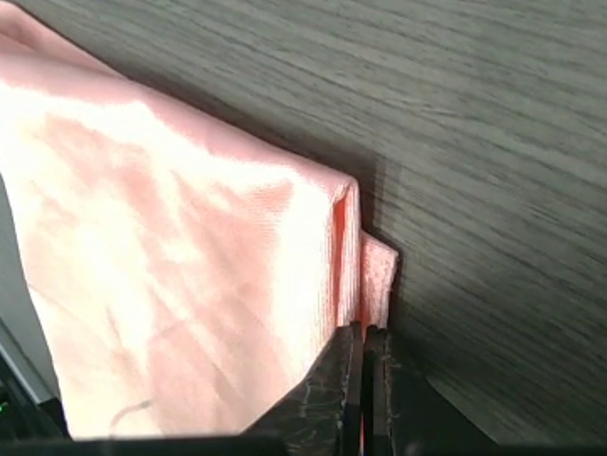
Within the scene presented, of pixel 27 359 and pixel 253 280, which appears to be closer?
pixel 253 280

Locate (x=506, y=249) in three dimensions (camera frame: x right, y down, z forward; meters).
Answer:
(0.037, 0.004, 0.117)

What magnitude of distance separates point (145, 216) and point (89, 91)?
0.135 ft

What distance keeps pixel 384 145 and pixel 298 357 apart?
6.4cm

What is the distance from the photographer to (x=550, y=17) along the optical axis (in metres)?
0.099

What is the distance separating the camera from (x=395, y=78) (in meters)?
0.128

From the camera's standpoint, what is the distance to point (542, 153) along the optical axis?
0.348ft

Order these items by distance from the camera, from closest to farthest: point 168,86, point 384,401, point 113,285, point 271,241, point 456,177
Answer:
point 384,401, point 456,177, point 271,241, point 168,86, point 113,285

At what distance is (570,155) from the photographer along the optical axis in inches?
4.02

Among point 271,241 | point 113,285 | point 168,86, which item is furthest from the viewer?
point 113,285

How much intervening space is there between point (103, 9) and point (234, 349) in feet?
0.383

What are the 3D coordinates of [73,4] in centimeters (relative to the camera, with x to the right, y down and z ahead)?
(-7.8, -7.7, 24.2)

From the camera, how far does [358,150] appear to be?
5.60 inches

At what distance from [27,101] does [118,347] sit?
10.1cm

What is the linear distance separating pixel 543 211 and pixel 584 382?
0.104 ft

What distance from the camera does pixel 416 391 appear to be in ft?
0.328

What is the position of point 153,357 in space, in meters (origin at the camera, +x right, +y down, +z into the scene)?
(-0.055, 0.048, 0.249)

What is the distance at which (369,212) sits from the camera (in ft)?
0.476

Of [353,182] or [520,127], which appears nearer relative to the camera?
[520,127]

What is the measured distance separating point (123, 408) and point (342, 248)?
0.181 m

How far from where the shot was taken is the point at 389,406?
94 mm

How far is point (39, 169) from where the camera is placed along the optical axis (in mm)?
265
